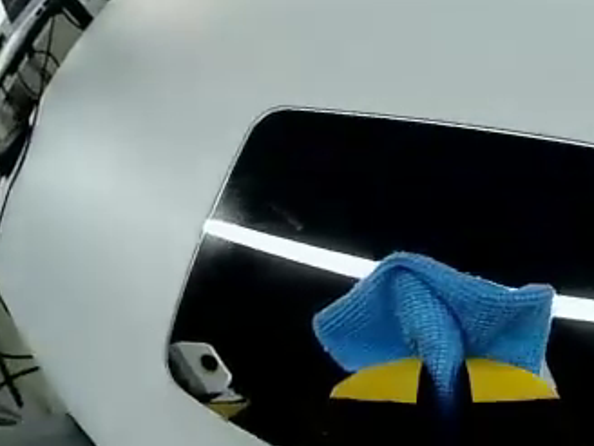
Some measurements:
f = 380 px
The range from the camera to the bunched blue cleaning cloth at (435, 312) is 4.0 inches.
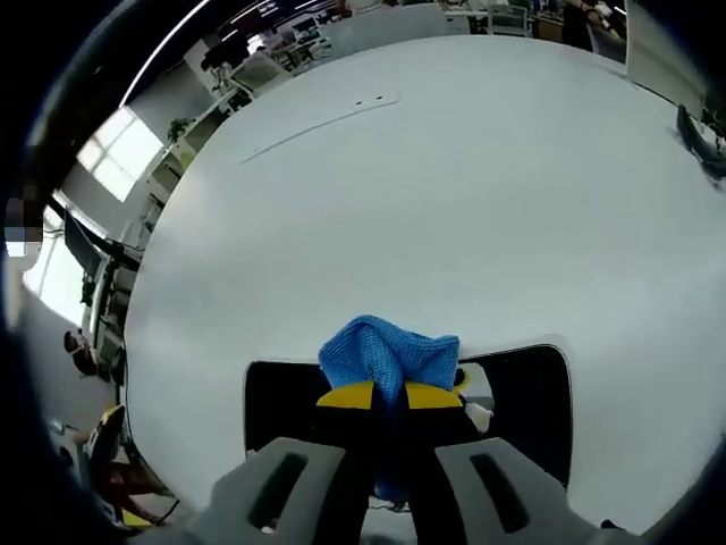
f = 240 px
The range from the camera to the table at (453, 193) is 7.0 inches.
